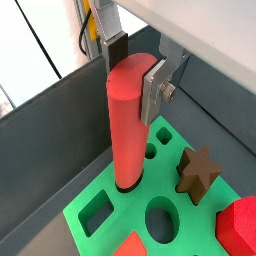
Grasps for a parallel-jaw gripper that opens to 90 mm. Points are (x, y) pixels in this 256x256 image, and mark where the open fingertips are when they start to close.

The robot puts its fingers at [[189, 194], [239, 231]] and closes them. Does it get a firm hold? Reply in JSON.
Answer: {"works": false, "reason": "finger_hits_object"}

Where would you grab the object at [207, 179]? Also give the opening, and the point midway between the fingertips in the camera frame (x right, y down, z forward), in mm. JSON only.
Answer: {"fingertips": [[172, 157], [215, 196]], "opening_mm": 74, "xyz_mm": [106, 56, 243]}

